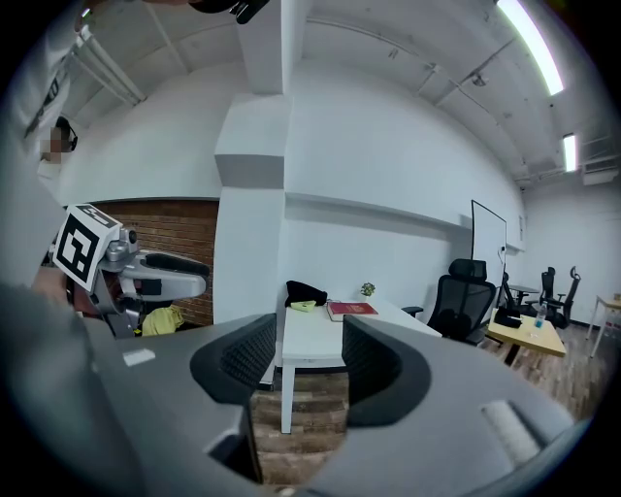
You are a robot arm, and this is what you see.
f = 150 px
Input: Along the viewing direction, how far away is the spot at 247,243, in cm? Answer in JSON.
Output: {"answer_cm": 82.0}
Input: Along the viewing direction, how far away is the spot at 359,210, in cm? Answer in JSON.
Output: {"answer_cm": 106.6}
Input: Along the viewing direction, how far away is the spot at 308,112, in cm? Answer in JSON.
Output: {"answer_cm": 85.9}
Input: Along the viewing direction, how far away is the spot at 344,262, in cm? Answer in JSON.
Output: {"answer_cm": 106.9}
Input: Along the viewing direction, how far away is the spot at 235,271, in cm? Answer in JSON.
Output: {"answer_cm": 81.5}
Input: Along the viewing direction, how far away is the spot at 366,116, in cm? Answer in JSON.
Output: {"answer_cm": 90.5}
